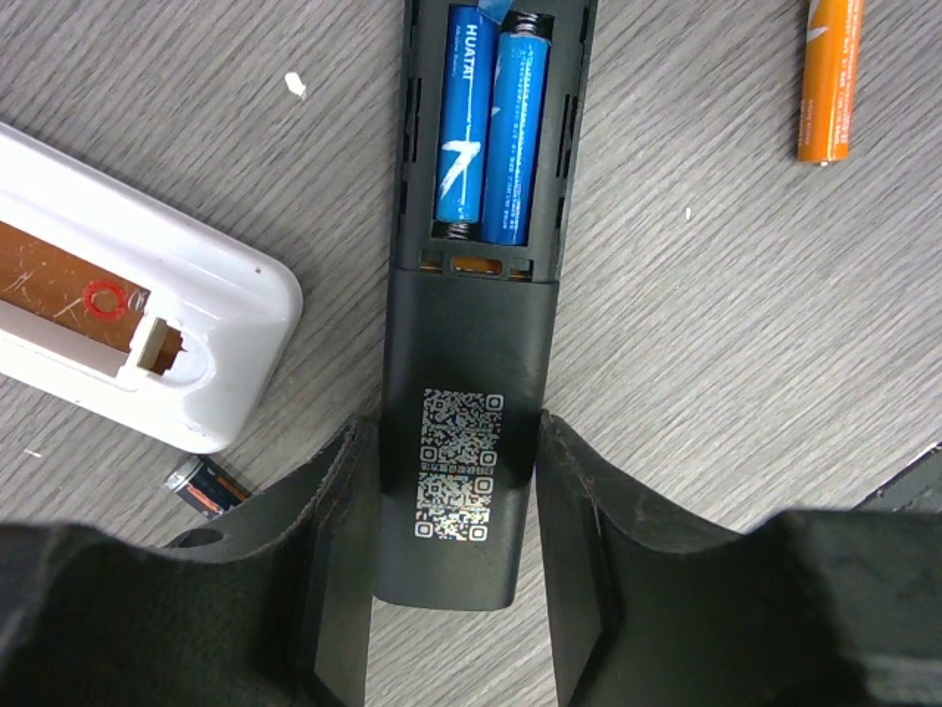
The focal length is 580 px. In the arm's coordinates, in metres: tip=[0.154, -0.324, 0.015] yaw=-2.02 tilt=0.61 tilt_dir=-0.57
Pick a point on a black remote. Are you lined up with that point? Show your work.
Black remote: at (473, 323)
Going straight down, the gripper lands at: (458, 420)
Gap right in the image ≈ 0.002 m
Gap up in the image ≈ 0.030 m
Image right, in the arm's axes = (cos(yaw), sin(yaw)) = (cos(-2.02), sin(-2.02)) = (-0.434, -0.901)
Image up, in the arm's axes = (-sin(yaw), cos(yaw)) = (0.901, -0.434)
Move = gap right · image right + gap up · image up = 0.002 · (-0.434, -0.901) + 0.030 · (0.901, -0.434) = (0.026, -0.015) m
Goal = tip + move = (0.154, -0.324) + (0.026, -0.015) = (0.180, -0.339) m
Length of the move = √(0.026² + (-0.015)²) = 0.030 m
Lined up (within 0.02 m)? 0.030 ≥ 0.02, so no
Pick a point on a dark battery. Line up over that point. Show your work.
Dark battery: at (206, 488)
Going straight down, the gripper lands at: (458, 420)
Gap right in the image ≈ -0.065 m
Gap up in the image ≈ -0.013 m
Image right, in the arm's axes = (cos(yaw), sin(yaw)) = (cos(-2.02), sin(-2.02)) = (-0.434, -0.901)
Image up, in the arm's axes = (-sin(yaw), cos(yaw)) = (0.901, -0.434)
Move = gap right · image right + gap up · image up = -0.065 · (-0.434, -0.901) + (-0.013) · (0.901, -0.434) = (0.016, 0.064) m
Goal = tip + move = (0.154, -0.324) + (0.016, 0.064) = (0.170, -0.260) m
Length of the move = √(0.016² + 0.064²) = 0.066 m
Lined up already (within 0.02 m)? 0.066 ≥ 0.02, so no
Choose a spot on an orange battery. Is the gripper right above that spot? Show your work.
Orange battery: at (833, 81)
Going straight down, the gripper lands at: (458, 420)
Gap right in the image ≈ 0.083 m
Gap up in the image ≈ 0.083 m
Image right, in the arm's axes = (cos(yaw), sin(yaw)) = (cos(-2.02), sin(-2.02)) = (-0.434, -0.901)
Image up, in the arm's axes = (-sin(yaw), cos(yaw)) = (0.901, -0.434)
Move = gap right · image right + gap up · image up = 0.083 · (-0.434, -0.901) + 0.083 · (0.901, -0.434) = (0.039, -0.111) m
Goal = tip + move = (0.154, -0.324) + (0.039, -0.111) = (0.193, -0.435) m
Length of the move = √(0.039² + (-0.111)²) = 0.118 m
Lined up (within 0.02 m)? 0.118 ≥ 0.02, so no
